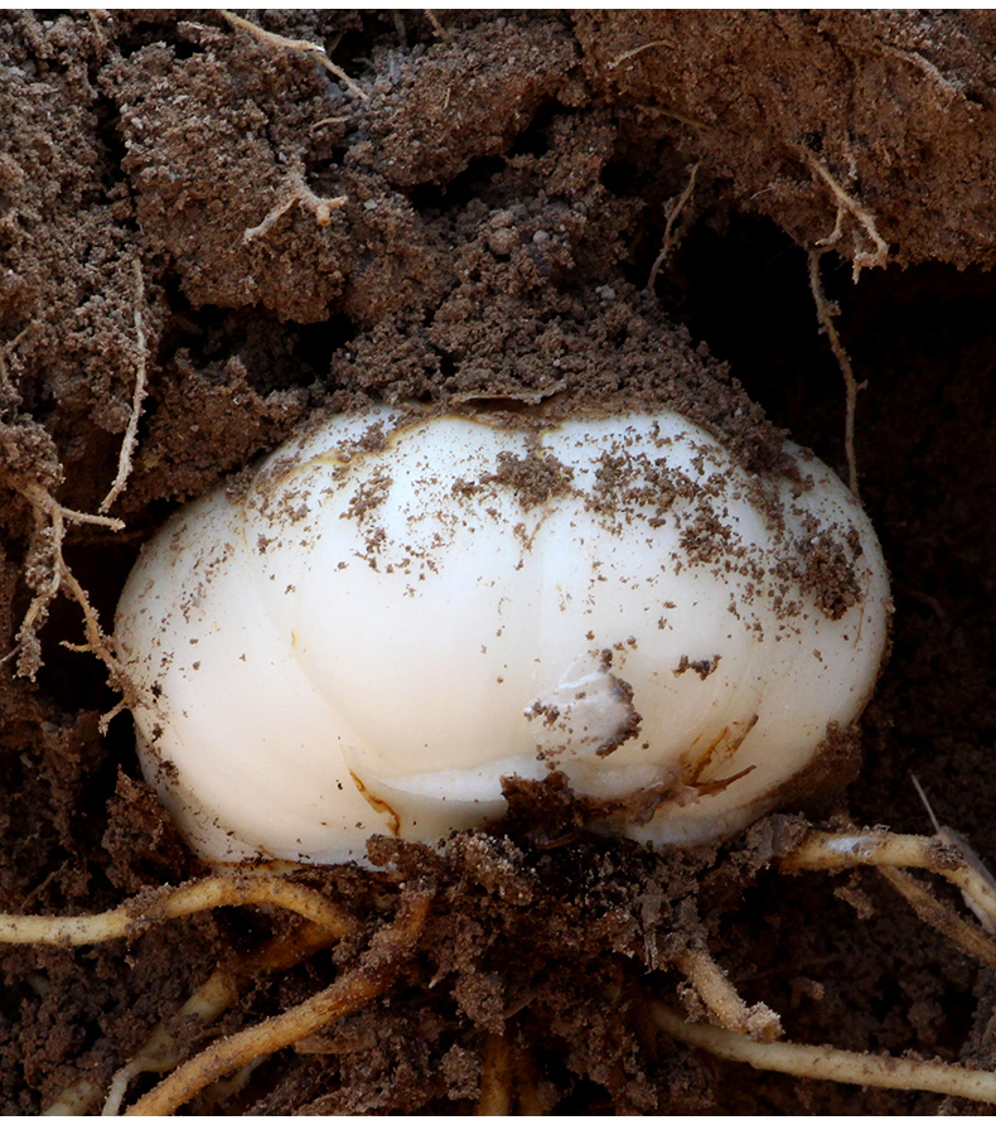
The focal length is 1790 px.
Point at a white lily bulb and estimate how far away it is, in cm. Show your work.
Position in the image: (494, 635)
Edge pixels: (129, 666), (885, 597)
Apparent size = sqrt((885 - 129)^2 + (666 - 597)^2) = 759 px
Actual size ≈ 7.3 cm
Distance = focal length * actual size / apparent size = 1790 * 7.3 / 759 = 17.2 cm
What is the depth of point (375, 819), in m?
0.175
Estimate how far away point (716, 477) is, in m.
0.174
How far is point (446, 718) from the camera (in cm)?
16.8
